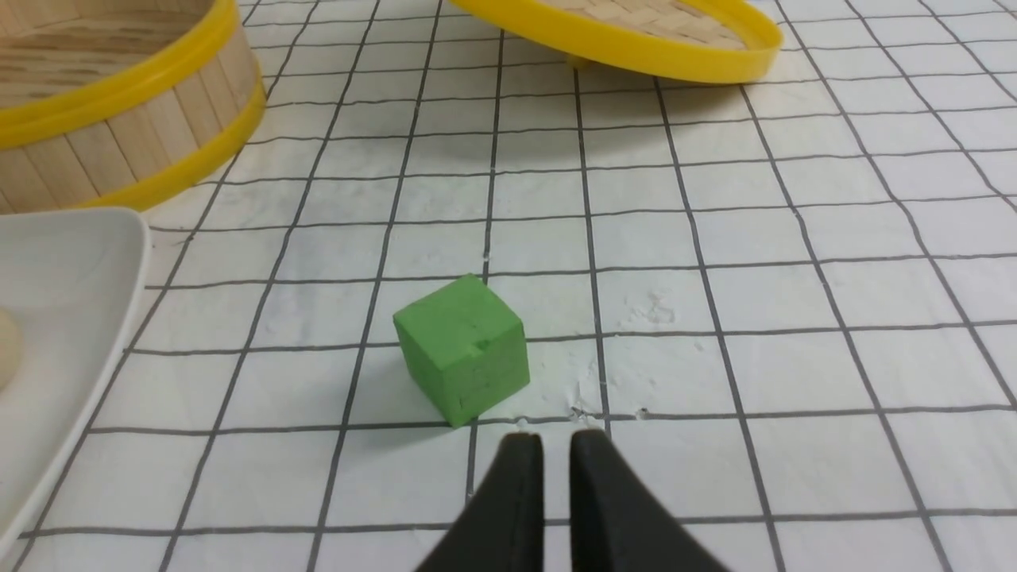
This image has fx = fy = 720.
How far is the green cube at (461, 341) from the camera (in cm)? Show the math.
Physical size ≈ 4.8 cm
Edge pixels: (432, 294), (499, 401)
Size in the image = sqrt((499 - 432)^2 + (401 - 294)^2) = 126 px
Depth = focal length * physical size / size in the image = 720 * 4.8 / 126 = 27.4 cm
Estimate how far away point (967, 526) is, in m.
0.229
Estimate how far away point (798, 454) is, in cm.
25.1
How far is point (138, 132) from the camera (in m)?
0.361
